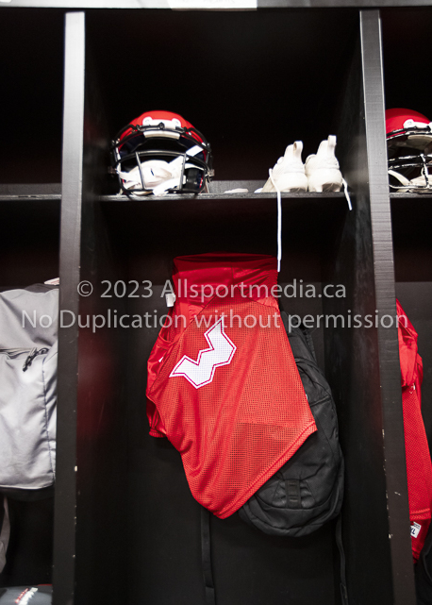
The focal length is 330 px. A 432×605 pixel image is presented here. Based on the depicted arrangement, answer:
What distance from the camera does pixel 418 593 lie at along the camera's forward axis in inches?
34.3

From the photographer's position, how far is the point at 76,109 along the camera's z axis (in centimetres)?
75

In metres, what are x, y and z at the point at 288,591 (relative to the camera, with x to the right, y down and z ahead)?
(0.22, 0.89, 1.02)

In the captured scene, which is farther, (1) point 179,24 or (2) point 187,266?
(2) point 187,266

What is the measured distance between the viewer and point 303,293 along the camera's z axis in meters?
1.13

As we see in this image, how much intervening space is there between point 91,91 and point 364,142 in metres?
0.67

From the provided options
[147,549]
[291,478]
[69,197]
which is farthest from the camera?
[147,549]

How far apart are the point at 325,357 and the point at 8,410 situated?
922 millimetres

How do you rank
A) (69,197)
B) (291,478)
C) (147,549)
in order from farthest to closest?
(147,549) → (291,478) → (69,197)

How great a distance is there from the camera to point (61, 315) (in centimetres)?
69

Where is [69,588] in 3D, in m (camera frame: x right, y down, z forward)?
(-0.29, 0.56, 0.64)

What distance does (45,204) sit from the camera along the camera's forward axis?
2.73 ft

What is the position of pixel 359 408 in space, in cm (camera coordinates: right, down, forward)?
(36, 26, 82)

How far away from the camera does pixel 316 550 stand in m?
1.03

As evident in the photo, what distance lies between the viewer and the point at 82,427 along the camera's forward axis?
702 mm

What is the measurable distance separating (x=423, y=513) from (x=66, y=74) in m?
1.39

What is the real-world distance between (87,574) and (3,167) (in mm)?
1218

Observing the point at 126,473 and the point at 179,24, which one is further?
the point at 126,473

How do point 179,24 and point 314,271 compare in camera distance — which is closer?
point 179,24

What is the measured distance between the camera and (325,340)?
1.09m

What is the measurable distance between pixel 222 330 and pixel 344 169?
0.56 m

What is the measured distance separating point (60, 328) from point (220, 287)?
494 millimetres

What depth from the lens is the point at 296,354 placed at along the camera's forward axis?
1.00 meters
